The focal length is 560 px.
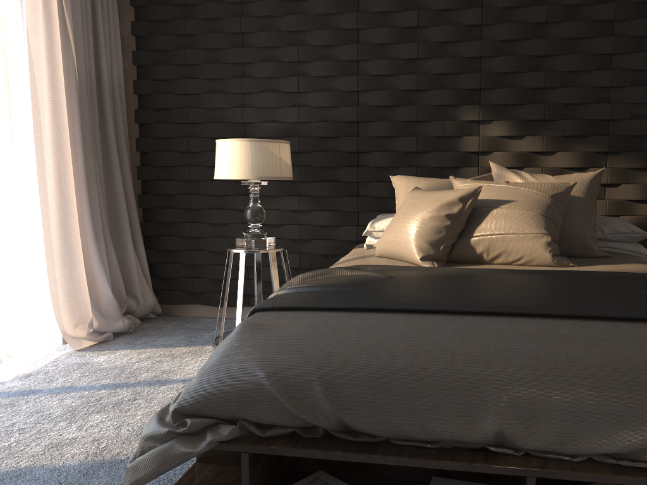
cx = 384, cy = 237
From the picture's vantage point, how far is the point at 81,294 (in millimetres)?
3303

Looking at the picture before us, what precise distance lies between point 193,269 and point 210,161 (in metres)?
0.79

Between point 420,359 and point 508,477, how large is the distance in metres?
0.56

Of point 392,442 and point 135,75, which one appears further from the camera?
point 135,75

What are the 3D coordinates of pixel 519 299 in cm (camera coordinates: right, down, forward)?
(45, 21, 186)

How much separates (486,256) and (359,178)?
1.36 meters

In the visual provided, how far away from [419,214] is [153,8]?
2556mm

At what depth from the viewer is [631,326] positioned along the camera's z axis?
166cm

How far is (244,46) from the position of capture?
3.78 metres

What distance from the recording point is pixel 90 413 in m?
2.41

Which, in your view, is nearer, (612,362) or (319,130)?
(612,362)

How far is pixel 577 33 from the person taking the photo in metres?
3.41

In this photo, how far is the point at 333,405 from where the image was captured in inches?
61.7

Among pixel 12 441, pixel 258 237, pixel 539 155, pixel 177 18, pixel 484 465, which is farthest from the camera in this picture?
pixel 177 18

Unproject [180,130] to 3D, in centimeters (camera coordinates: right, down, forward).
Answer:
(-143, -75, 390)

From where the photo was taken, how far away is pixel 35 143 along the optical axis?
3005 mm

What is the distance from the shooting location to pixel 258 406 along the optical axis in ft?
5.28

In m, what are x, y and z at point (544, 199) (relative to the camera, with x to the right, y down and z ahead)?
(0.77, -0.18, 2.67)

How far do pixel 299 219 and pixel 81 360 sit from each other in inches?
61.3

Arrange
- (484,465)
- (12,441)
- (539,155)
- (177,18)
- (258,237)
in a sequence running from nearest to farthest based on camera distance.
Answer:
(484,465)
(12,441)
(258,237)
(539,155)
(177,18)

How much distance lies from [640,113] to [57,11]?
349 centimetres

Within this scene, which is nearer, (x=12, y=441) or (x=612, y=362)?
(x=612, y=362)

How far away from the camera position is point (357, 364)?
1600 mm
